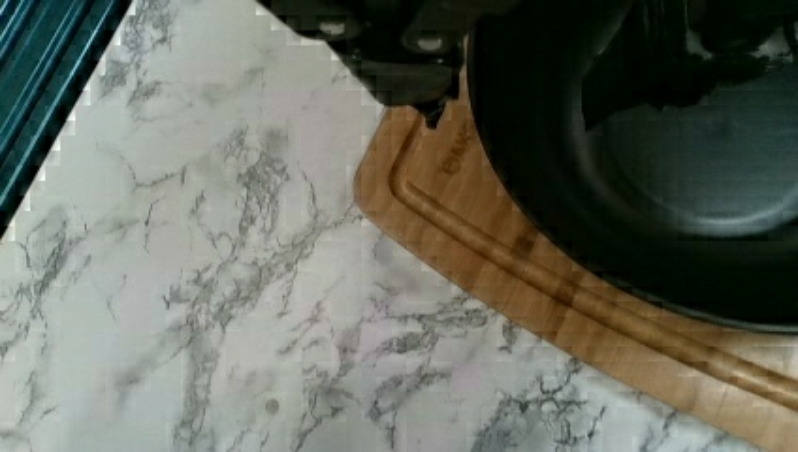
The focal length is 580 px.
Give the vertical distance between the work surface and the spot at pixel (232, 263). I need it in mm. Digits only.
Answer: 0
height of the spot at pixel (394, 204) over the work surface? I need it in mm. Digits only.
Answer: 20
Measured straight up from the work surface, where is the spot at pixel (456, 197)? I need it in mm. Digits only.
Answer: 19
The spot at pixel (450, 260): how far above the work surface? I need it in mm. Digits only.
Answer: 19
